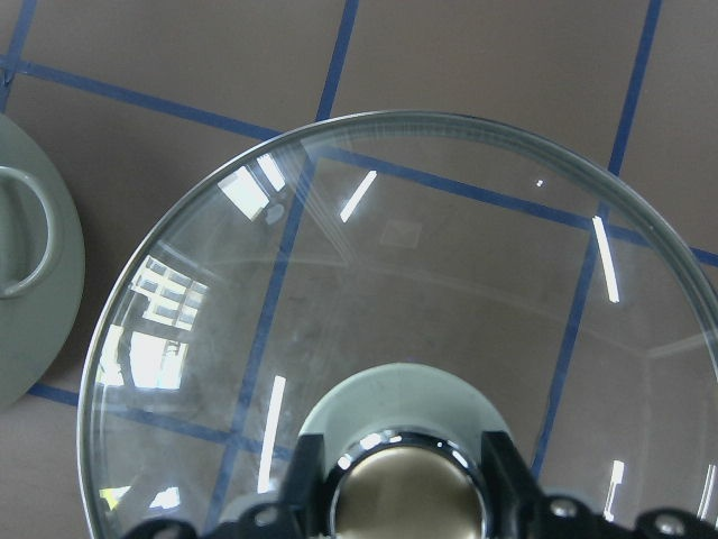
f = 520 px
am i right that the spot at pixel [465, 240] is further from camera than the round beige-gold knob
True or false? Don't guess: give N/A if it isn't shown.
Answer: True
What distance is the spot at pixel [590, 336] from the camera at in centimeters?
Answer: ~39.8 cm
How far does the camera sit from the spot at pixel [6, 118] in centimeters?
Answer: ~35.8 cm
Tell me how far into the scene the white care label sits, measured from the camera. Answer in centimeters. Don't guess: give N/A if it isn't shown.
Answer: N/A
